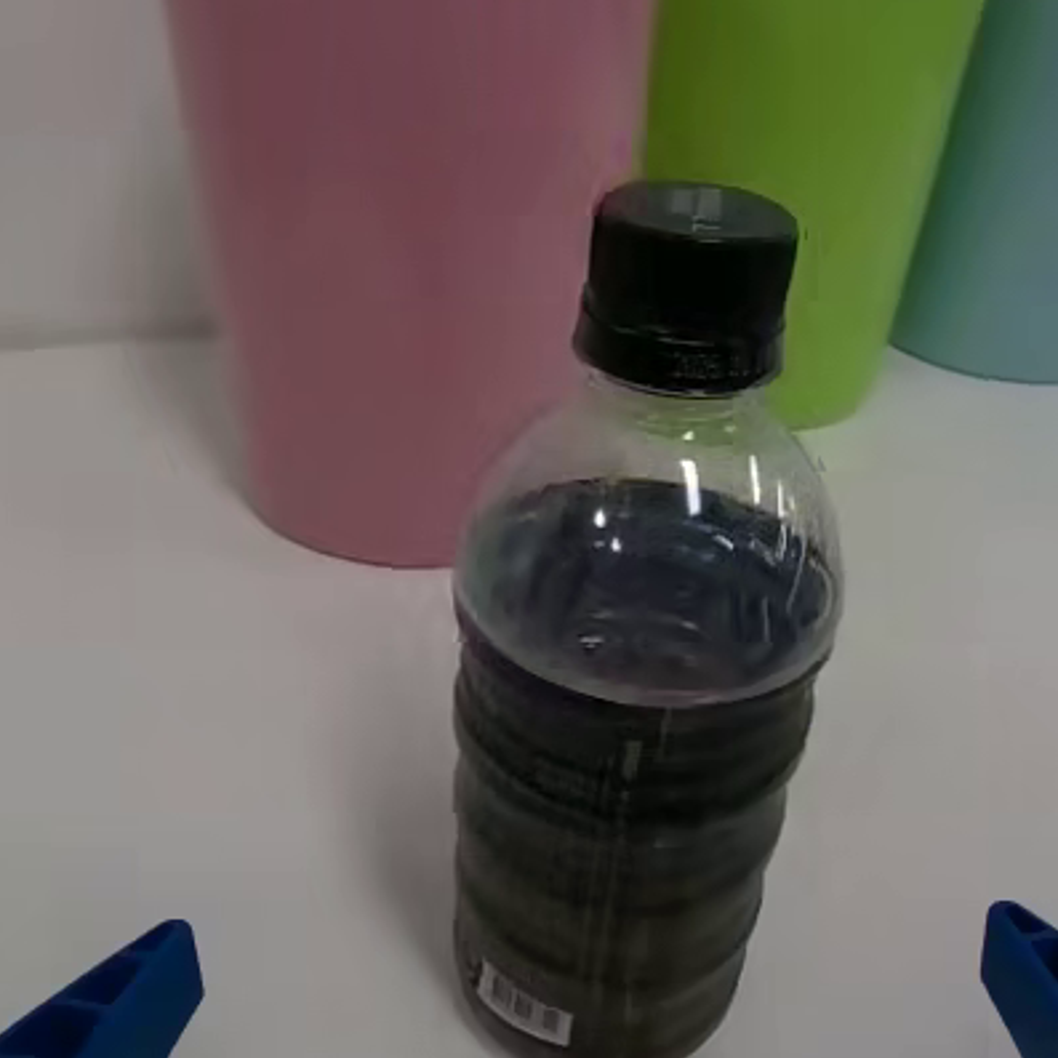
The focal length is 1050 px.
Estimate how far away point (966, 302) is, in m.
0.548
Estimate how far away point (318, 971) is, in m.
0.252
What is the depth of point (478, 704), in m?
0.183
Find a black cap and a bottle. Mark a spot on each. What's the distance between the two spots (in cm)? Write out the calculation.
Black cap: at (664, 283), depth ≈ 14.1 cm
Bottle: at (646, 616), depth ≈ 15.7 cm
Offset across the image ≈ 4.4 cm
Depth offset = 15.7 - 14.1 = 1.6 cm
Total distance = √(offset across the image² + depth offset²) = √(4.4² + 1.6²) = 4.7 cm
